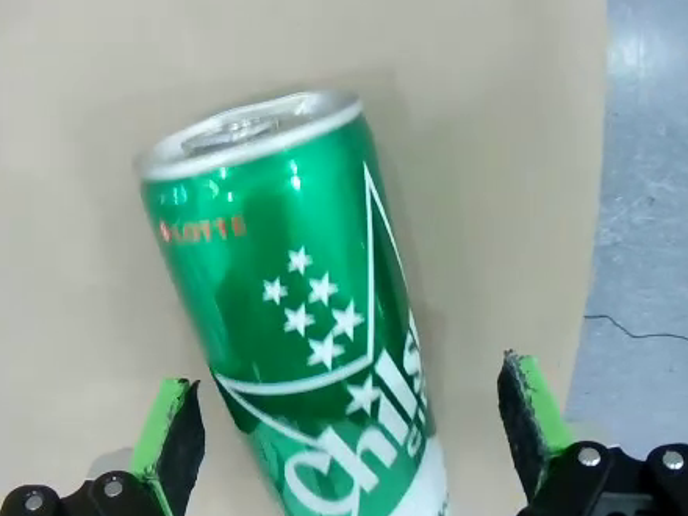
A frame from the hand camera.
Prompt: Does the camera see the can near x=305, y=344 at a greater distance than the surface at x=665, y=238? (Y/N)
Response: N

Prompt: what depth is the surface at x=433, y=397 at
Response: 19.0 centimetres

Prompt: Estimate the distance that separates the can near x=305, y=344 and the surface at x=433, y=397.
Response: 9.0 centimetres

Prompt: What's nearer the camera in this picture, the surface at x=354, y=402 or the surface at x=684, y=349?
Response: the surface at x=354, y=402

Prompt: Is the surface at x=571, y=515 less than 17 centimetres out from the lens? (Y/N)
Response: Y

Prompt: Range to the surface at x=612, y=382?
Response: 125.4 centimetres

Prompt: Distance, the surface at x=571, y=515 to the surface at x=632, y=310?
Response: 124.6 centimetres

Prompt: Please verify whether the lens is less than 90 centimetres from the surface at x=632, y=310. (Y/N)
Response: N

